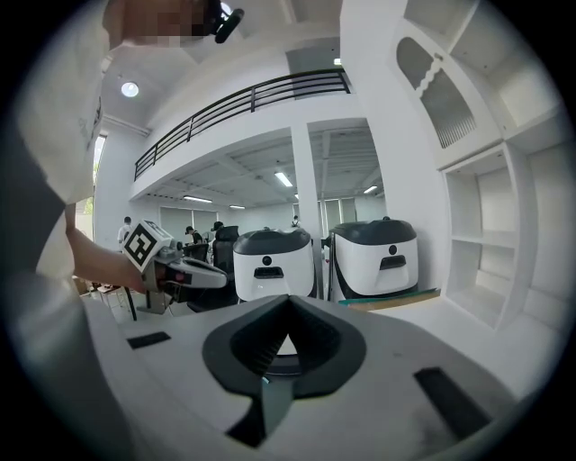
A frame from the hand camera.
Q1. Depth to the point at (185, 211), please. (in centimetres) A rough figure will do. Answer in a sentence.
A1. From where the picture was taken, the point at (185, 211) is about 486 centimetres away.

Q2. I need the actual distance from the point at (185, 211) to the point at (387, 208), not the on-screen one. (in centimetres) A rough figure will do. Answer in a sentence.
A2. The segment joining the point at (185, 211) and the point at (387, 208) has a length of 646 centimetres.

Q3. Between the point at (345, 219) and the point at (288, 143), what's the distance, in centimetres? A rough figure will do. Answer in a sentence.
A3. A string stretched from the point at (345, 219) to the point at (288, 143) would measure 459 centimetres.

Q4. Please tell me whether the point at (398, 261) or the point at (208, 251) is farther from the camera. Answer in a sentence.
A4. Of the pair the point at (398, 261) and the point at (208, 251), the one farther out is the point at (208, 251).

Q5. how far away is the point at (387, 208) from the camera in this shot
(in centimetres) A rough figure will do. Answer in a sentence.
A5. The estimated depth of the point at (387, 208) from the camera is 130 centimetres.

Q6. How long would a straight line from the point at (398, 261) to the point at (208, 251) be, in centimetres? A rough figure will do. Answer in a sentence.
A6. The point at (398, 261) and the point at (208, 251) are 199 centimetres apart.

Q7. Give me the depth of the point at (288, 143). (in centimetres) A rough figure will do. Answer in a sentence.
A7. From where the picture was taken, the point at (288, 143) is about 237 centimetres away.

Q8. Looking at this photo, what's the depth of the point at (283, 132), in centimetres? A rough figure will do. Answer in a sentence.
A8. Judging by eye, the point at (283, 132) is 167 centimetres from the camera.

